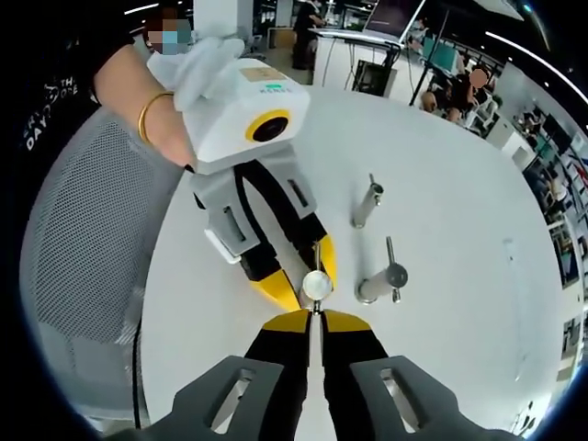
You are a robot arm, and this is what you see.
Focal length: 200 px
Point column 272, row 220 vs point column 265, row 104: how much deeper into the scene is the first? Answer in centimeters. Round it.

13 cm

Out of point column 466, row 207 and point column 322, row 284, which one is the farther away?

point column 466, row 207

in the picture how much farther away point column 297, row 79 is than point column 271, row 138
Answer in centimeters. Round it.

202 cm

What distance separates point column 395, row 190 from the camera? Answer in centimeters. Round it.

25 cm

Please determine how far apart point column 265, row 104 and point column 322, row 284 are. Answer in centimeters. Round it.

11 cm

